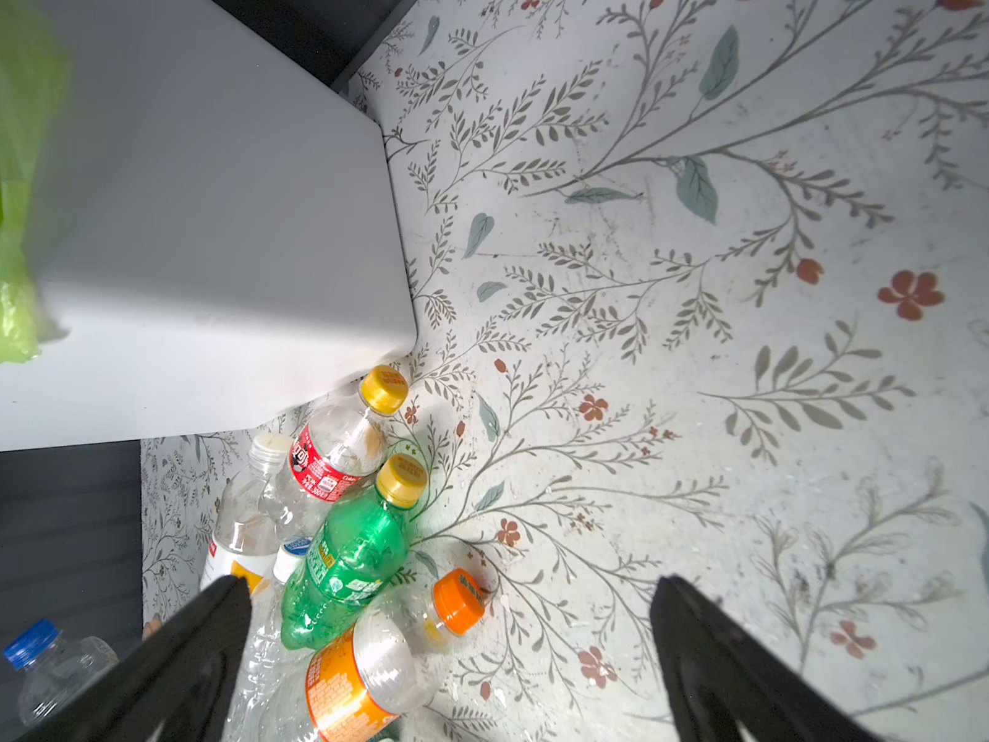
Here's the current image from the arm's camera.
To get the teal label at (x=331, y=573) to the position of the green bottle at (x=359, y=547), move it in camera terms 1.9 centimetres to the right, 1.8 centimetres up and 0.5 centimetres back.
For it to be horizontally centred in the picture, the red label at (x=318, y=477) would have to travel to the right.
